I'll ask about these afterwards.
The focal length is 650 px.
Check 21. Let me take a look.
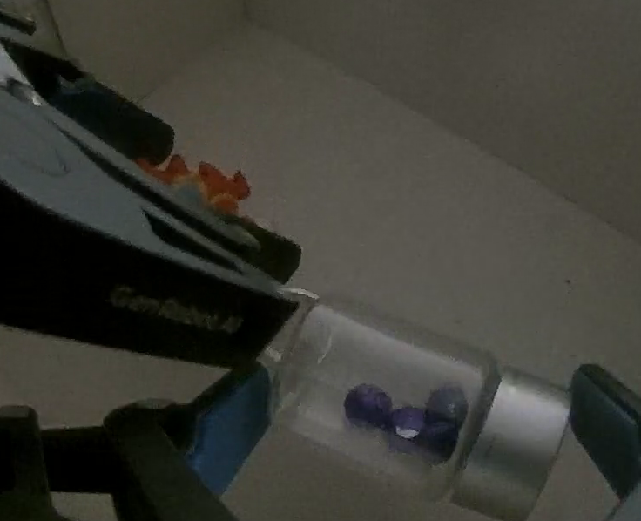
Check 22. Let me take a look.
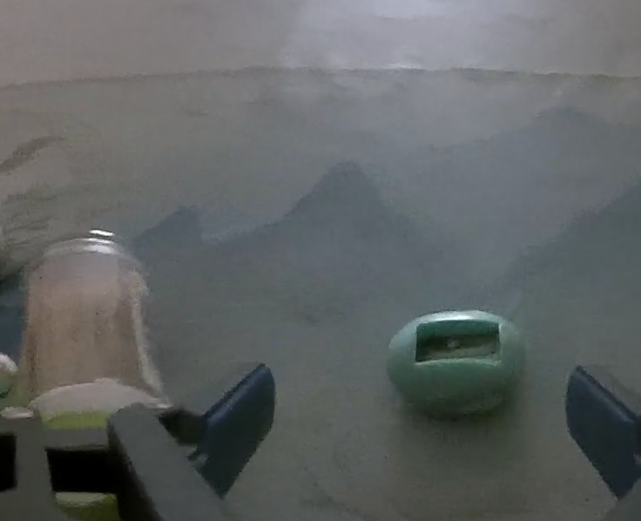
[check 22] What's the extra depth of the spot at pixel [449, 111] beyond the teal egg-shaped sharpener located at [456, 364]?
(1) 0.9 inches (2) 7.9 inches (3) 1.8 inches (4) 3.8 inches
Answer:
(4)
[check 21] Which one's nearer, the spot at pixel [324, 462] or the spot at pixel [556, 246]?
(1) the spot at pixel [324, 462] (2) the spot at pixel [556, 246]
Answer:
(1)
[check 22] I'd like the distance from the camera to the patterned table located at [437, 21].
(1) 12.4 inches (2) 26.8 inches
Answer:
(1)
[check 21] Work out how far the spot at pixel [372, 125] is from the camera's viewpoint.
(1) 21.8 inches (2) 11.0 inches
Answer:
(2)
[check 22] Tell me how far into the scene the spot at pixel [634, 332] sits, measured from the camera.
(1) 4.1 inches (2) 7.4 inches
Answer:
(2)
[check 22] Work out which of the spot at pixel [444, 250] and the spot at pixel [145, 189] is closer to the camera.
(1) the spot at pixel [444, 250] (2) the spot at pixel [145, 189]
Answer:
(1)
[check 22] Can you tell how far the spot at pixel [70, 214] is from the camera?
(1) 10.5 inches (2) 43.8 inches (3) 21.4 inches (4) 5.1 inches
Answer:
(1)
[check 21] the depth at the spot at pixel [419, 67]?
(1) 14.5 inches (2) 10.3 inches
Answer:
(2)
